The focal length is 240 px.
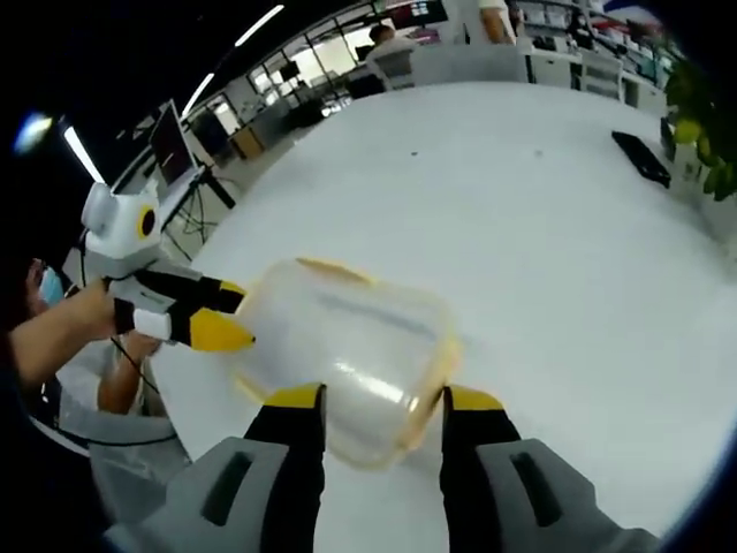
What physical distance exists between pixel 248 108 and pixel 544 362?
233.59 inches

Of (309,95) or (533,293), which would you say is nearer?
(533,293)

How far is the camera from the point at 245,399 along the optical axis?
0.722 ft

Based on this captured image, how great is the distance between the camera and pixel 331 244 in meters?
0.31

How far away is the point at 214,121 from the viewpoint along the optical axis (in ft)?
11.65

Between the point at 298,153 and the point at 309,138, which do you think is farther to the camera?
the point at 309,138

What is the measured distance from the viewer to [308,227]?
350mm

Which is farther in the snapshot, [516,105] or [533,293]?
[516,105]

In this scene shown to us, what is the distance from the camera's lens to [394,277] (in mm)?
242

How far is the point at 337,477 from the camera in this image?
0.15m

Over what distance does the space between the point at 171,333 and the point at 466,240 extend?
270 millimetres

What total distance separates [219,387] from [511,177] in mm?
465

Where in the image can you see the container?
(347, 357)

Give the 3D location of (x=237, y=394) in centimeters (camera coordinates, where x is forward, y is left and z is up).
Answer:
(22.7, 16.3, -13.2)

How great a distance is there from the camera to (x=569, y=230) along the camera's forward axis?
0.20m

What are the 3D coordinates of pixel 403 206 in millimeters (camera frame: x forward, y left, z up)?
(298, -32, 94)

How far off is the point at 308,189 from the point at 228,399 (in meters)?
0.38

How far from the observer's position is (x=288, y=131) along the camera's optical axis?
4.17 m
